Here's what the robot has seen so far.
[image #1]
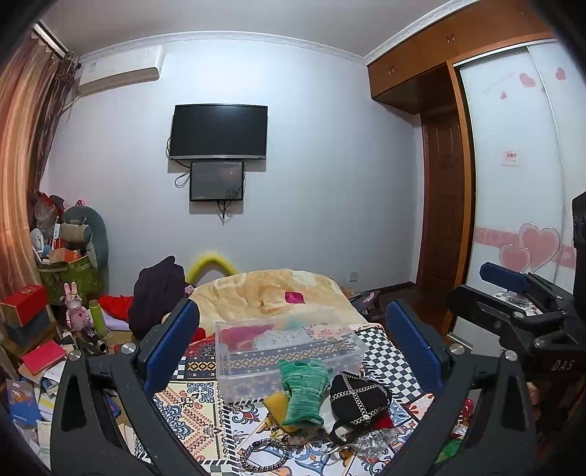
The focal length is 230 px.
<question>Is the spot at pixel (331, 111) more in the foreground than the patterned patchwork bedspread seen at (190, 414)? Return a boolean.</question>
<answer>false</answer>
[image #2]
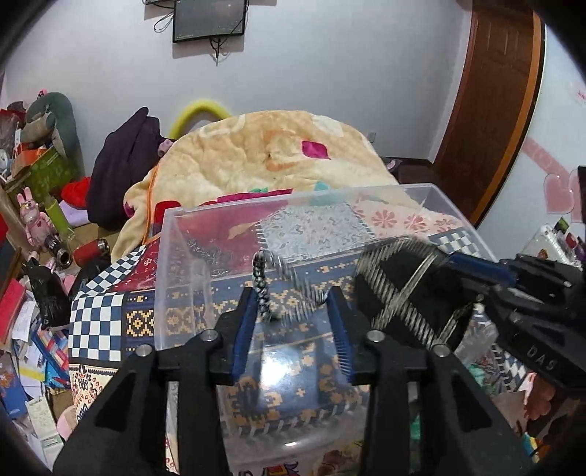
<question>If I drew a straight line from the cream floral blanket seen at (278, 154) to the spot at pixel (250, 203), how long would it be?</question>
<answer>47.8 centimeters</answer>
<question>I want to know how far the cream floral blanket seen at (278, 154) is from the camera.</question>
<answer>59.2 centimeters</answer>
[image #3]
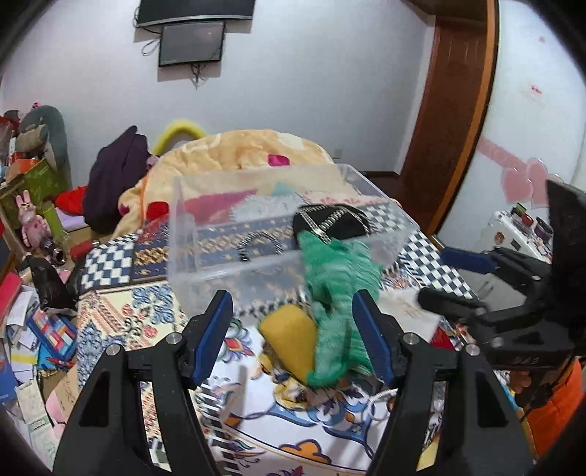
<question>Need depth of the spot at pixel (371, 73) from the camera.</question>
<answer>145.6 centimeters</answer>
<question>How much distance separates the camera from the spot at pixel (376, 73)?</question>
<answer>146.9 centimeters</answer>
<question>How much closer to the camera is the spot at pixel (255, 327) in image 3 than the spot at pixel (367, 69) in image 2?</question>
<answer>99.6 centimeters</answer>
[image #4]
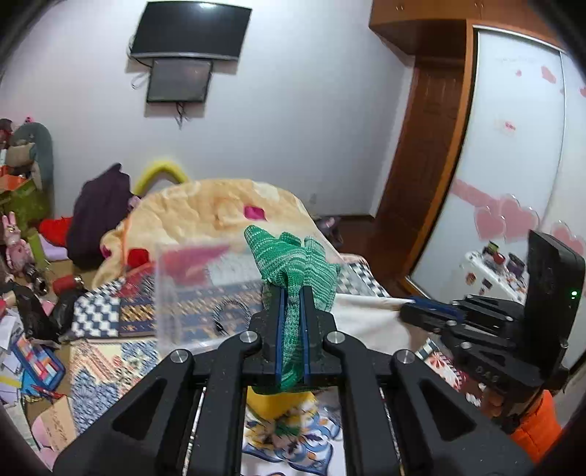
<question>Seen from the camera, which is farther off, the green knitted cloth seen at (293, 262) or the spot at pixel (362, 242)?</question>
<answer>the spot at pixel (362, 242)</answer>
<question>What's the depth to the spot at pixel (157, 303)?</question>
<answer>19.0 centimeters</answer>
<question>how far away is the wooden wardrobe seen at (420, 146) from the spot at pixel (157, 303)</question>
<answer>236.0 centimeters</answer>
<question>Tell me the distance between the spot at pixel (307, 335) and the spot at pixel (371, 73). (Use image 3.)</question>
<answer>206.8 centimeters</answer>
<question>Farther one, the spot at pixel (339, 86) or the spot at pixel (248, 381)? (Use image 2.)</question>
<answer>the spot at pixel (339, 86)</answer>
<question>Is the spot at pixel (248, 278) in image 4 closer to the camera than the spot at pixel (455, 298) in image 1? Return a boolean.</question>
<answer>false</answer>
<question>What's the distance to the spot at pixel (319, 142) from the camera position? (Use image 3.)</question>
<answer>175.0 centimeters</answer>
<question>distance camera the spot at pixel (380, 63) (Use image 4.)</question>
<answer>156.5 centimeters</answer>
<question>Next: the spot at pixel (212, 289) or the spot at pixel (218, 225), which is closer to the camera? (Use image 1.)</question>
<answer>the spot at pixel (212, 289)</answer>
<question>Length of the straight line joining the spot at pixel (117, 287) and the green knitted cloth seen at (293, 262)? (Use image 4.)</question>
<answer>43.2 centimeters</answer>
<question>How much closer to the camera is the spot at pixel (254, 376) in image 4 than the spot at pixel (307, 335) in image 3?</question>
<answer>7.5 centimeters</answer>
